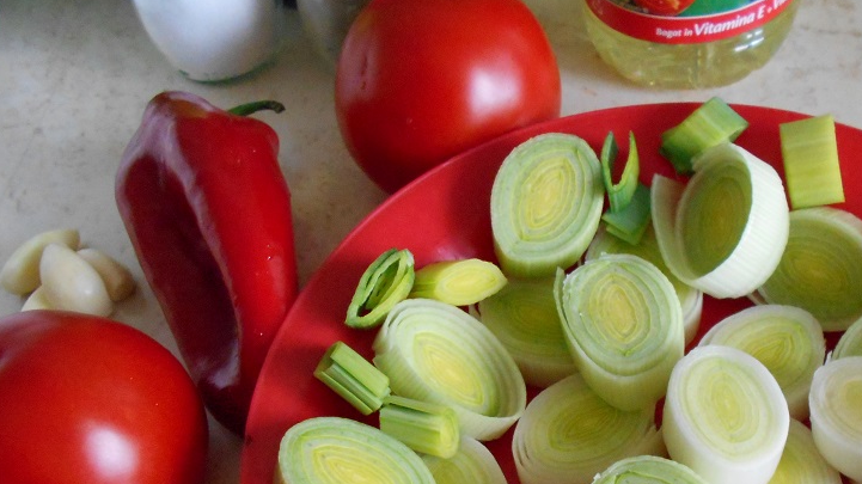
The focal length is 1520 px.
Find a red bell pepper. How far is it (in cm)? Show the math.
Location: (212, 239)
Edges: (187, 95), (240, 433)
Apparent size = sqrt((240 - 187)^2 + (433 - 95)^2) = 342 px
Physical size: about 10.0 cm
Depth = focal length * physical size / apparent size = 1520 * 10.0 / 342 = 44.4 cm
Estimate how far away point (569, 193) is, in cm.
44.8
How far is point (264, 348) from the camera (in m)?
0.432
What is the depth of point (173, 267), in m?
0.455
